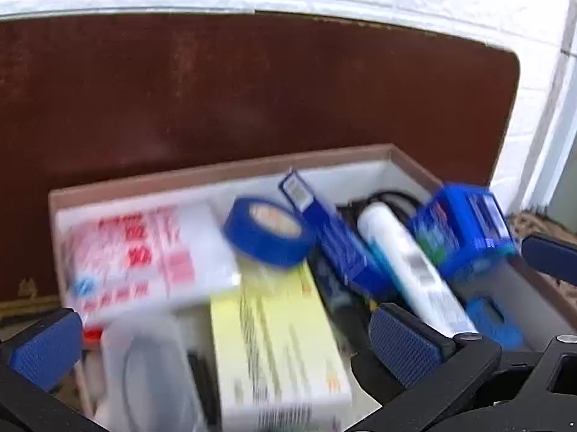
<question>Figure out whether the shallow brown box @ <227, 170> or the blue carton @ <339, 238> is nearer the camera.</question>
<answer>the blue carton</answer>
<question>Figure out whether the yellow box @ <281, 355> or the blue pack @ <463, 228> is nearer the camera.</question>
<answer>the yellow box</answer>
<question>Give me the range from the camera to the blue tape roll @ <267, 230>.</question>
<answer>27.2 cm</answer>
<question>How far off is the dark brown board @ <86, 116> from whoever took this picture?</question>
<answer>29.5 cm</answer>
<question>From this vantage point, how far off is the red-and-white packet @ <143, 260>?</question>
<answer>26.6 cm</answer>
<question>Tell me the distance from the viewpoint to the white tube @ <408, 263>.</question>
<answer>27.3 cm</answer>
